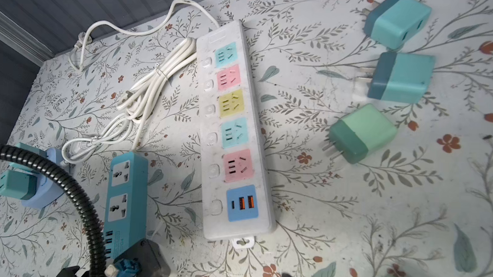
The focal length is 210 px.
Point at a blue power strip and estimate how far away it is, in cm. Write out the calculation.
Pixel: (125, 223)
Opposite edges: (106, 204), (146, 206)
Apparent size = √((146 - 106)² + (206 - 204)²) = 40 px
Physical size ≈ 5.7 cm
Depth = focal length · physical size / apparent size = 210 · 5.7 / 40 = 29.9 cm
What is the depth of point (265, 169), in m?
0.240
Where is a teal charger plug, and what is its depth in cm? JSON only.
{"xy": [401, 80], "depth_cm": 20.7}
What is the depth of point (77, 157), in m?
0.408
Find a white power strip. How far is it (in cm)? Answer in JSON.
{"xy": [237, 192], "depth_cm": 23.5}
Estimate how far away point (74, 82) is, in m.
0.536
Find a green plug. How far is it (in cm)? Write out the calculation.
Pixel: (363, 130)
Opposite edges: (345, 115), (369, 153)
Apparent size = √((369 - 345)² + (153 - 115)²) = 45 px
Physical size ≈ 4.2 cm
Depth = focal length · physical size / apparent size = 210 · 4.2 / 45 = 19.6 cm
